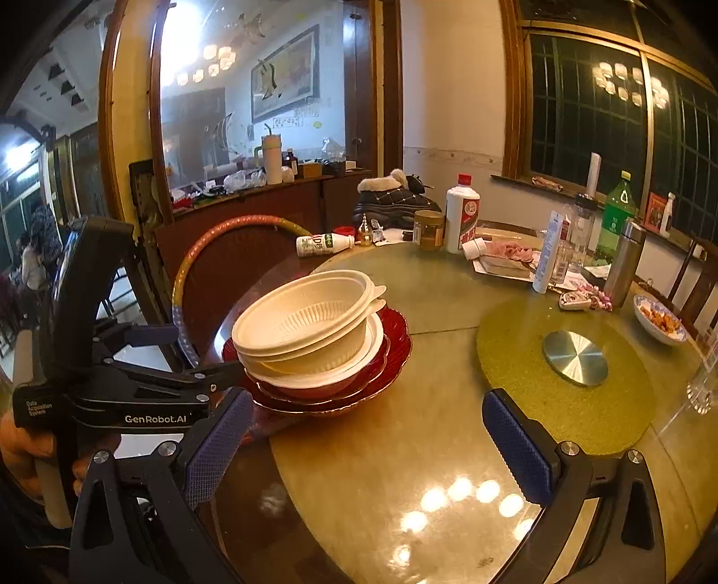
**Question:** the jar near (427, 222), width
Measure in m. Reply in plain English.
**Answer:** Maybe 0.07 m.

**Question:** Estimate depth: the white bowl near (300, 313). Measure in m. Reply in plain English.
**Answer:** Depth: 0.32 m.

